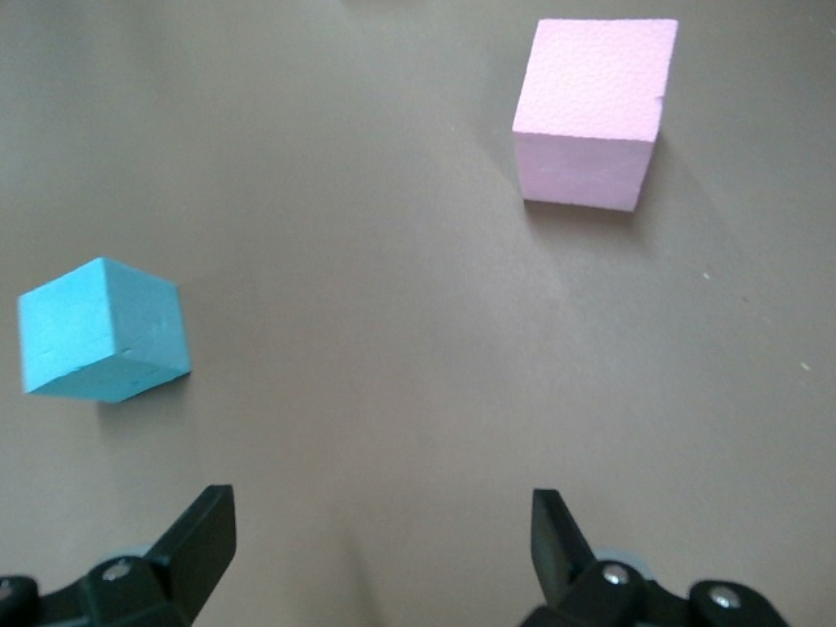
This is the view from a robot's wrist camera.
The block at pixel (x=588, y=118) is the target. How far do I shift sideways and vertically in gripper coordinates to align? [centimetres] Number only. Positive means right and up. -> [8.5, 13.9]
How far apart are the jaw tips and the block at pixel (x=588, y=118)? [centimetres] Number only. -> 17.8
